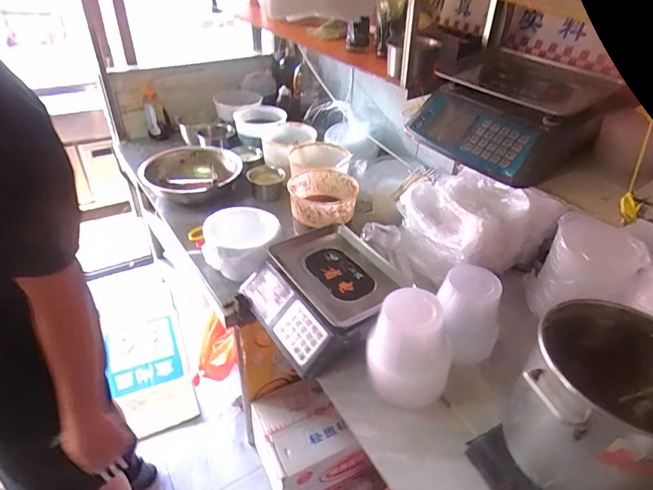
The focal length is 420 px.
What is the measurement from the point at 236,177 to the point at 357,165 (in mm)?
426

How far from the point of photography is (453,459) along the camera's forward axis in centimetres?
76.6

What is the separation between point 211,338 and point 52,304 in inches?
27.74

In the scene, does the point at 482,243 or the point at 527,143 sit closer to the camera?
the point at 527,143

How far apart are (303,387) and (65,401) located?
794 mm

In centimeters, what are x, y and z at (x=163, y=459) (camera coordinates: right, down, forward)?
(-57.5, 75.5, 148.7)

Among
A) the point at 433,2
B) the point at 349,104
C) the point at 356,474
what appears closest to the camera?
the point at 433,2

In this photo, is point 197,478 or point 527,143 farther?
point 197,478

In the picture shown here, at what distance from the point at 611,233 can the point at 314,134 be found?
941 mm

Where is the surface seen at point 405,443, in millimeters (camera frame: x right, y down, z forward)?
(146, 366, 777)

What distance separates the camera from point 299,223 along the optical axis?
4.098 feet

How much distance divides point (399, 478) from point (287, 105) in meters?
1.549

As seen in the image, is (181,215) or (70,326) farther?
(181,215)

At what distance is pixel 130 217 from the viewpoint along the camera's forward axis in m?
1.981

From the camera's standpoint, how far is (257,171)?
143.6cm

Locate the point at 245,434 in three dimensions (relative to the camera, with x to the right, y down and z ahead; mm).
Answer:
(-292, 683, 1522)

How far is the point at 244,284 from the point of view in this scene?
104.6cm

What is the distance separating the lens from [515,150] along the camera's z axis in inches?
32.04

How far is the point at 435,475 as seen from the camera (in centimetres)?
74.8

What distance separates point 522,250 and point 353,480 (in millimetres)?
924

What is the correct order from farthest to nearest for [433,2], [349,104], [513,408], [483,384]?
[349,104] > [433,2] > [483,384] > [513,408]

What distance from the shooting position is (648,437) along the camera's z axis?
0.571 m

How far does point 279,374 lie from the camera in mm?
1341
